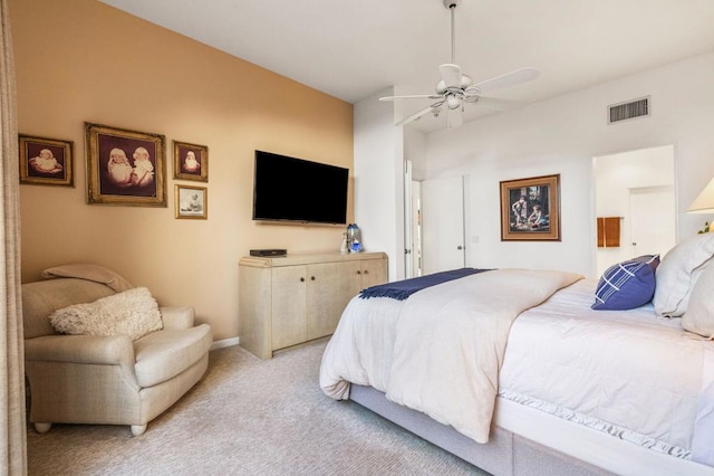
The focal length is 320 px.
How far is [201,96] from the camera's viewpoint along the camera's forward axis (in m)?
3.05

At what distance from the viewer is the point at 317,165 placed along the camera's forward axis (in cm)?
379

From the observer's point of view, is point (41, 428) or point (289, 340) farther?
point (289, 340)

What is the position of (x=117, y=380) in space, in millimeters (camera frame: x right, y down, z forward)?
(-1326, 788, 1764)

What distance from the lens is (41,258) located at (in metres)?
2.27

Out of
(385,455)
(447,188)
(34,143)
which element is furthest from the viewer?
(447,188)

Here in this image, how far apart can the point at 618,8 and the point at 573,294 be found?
2.34 metres

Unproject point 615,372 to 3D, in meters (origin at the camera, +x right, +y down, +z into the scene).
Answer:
(0.91, 0.47, 1.12)

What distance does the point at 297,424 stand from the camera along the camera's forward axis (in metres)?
1.90

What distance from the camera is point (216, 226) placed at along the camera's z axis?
3146 millimetres

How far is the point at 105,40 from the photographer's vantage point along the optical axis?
100 inches

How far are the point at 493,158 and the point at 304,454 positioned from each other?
4492mm

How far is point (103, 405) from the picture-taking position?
5.82ft

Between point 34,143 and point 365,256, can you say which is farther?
point 365,256

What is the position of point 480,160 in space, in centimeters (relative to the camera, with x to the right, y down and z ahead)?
(189, -119, 489)

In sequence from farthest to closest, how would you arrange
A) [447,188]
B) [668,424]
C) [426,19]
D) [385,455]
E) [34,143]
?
[447,188], [426,19], [34,143], [385,455], [668,424]

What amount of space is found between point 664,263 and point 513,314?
2.81 feet

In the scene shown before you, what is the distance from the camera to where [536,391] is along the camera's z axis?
1.27 meters

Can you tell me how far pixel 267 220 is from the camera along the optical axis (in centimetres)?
344

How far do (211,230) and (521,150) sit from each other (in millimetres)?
4128

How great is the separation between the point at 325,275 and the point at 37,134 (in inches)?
97.6

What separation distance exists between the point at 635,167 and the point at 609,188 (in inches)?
16.4

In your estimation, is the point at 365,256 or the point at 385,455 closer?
the point at 385,455
